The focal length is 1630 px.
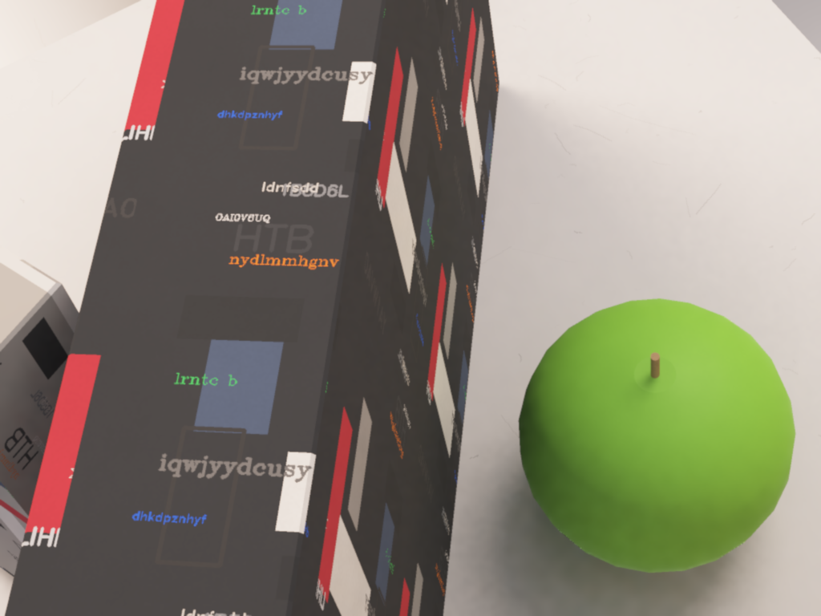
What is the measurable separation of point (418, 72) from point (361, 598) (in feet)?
0.455

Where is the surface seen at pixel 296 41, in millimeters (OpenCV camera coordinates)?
(-26, -61, 373)

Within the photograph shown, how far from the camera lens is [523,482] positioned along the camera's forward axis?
520 millimetres

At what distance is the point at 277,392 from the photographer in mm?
326

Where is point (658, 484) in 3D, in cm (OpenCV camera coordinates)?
(6.8, 4.8, 44.4)

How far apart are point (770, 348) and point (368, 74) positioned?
0.221 metres

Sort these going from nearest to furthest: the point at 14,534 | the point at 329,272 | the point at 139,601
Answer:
1. the point at 139,601
2. the point at 329,272
3. the point at 14,534

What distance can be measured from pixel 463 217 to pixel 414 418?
0.101 m

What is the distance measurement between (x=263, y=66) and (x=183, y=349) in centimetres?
7.4

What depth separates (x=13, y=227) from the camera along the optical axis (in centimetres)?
59.9

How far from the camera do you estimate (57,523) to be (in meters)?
0.317

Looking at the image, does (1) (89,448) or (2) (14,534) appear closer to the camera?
(1) (89,448)

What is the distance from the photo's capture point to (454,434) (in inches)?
20.14

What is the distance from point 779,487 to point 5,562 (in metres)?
0.236

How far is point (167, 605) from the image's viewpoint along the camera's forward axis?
0.306 m

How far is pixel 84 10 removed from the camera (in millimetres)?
650

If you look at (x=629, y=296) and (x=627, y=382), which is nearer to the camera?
(x=627, y=382)

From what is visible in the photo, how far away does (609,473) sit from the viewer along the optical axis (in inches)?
17.63

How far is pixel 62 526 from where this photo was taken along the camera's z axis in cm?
31.7

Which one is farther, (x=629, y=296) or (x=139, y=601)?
(x=629, y=296)

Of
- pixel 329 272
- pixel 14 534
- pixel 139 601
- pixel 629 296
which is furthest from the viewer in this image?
pixel 629 296

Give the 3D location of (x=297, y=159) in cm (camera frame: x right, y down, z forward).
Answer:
(-2.5, -3.2, 35.6)

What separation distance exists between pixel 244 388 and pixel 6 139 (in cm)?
32.7
